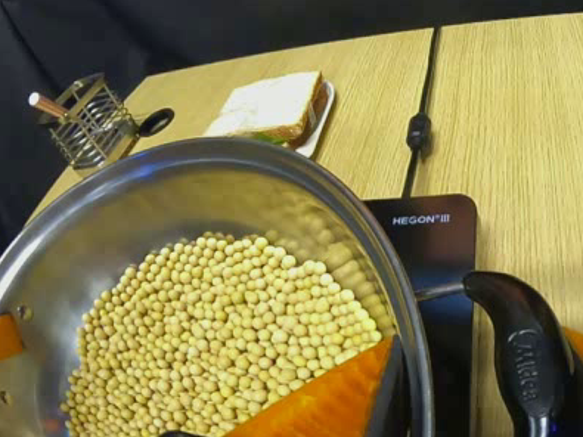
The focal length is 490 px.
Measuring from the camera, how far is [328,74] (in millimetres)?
491

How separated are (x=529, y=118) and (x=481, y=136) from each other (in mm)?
43

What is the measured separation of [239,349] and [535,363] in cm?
14.2

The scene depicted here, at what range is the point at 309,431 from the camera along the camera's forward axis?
0.102 metres

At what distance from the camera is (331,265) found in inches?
8.49

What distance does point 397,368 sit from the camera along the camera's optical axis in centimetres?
12.5

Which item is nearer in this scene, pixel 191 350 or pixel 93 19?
pixel 191 350

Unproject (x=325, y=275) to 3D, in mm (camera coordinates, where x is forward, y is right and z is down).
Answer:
(220, 15, 30)

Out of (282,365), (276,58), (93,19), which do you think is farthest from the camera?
(93,19)

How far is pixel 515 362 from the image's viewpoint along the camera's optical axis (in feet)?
0.357

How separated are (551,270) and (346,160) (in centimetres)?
19.3

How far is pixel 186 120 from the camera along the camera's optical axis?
52.8 centimetres

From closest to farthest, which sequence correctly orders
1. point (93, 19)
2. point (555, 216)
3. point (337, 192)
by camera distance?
1. point (337, 192)
2. point (555, 216)
3. point (93, 19)

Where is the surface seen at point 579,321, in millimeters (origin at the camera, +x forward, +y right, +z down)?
(217, 148, 70)

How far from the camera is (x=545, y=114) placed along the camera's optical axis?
0.323 meters

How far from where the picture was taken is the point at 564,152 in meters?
0.292

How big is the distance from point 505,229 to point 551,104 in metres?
0.144

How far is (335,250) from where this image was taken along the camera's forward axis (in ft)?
0.674

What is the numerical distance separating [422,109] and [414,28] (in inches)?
10.07

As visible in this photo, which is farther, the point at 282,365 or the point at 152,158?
the point at 152,158

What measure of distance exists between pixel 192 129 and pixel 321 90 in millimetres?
157

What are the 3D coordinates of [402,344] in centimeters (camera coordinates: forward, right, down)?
(13.3, 3.0, 4.2)

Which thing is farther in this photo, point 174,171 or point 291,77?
point 291,77
